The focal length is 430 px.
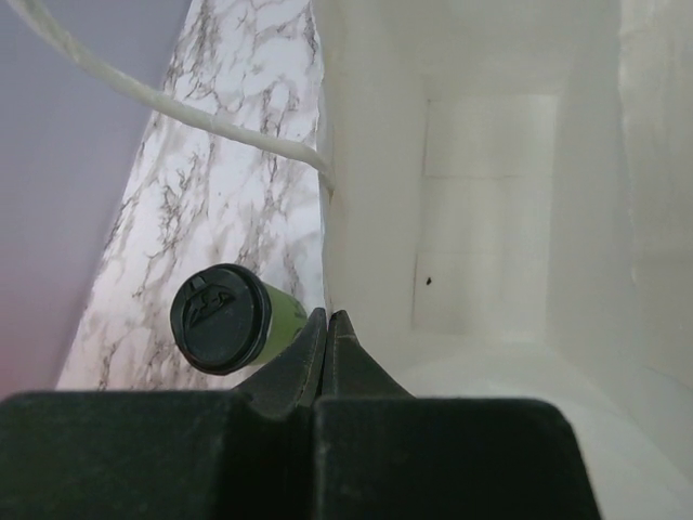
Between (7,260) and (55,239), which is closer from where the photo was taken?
(7,260)

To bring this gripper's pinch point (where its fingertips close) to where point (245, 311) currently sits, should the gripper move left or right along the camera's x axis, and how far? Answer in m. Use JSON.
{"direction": "left", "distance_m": 0.074}

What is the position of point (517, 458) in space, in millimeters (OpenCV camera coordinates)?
(12, 14, 31)

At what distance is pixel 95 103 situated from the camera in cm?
53.0

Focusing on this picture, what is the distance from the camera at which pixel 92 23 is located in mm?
507

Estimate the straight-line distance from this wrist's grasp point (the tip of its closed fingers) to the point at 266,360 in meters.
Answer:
0.23

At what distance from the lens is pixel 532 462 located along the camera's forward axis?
1.21 inches

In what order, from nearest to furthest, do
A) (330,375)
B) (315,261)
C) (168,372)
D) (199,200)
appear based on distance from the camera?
(330,375)
(315,261)
(168,372)
(199,200)

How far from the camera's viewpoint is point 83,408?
0.03 m

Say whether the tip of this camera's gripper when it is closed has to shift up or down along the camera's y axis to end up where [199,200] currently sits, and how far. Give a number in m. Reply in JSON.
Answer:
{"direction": "up", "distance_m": 0.099}

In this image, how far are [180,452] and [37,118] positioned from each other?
0.59 metres

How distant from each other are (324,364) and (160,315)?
471 millimetres

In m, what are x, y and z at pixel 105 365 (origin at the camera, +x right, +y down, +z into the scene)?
(-0.306, 0.126, 0.527)

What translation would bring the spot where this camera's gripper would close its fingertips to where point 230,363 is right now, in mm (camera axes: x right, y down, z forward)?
(-85, 56, 174)

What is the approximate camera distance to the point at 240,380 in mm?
447

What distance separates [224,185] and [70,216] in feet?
0.67

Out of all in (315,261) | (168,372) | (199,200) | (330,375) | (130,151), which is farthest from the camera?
(130,151)

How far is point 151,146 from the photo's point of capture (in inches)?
22.91

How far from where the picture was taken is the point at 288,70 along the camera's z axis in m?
0.52

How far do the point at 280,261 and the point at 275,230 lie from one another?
3.8 centimetres

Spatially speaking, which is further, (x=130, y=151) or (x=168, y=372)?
(x=130, y=151)

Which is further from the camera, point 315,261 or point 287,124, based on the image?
point 287,124

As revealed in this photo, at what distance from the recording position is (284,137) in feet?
1.63

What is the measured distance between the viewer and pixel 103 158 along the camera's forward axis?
555mm

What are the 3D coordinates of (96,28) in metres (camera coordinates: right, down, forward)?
(-0.309, -0.289, 0.514)

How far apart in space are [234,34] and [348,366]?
60.0 cm

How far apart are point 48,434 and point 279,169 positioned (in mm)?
476
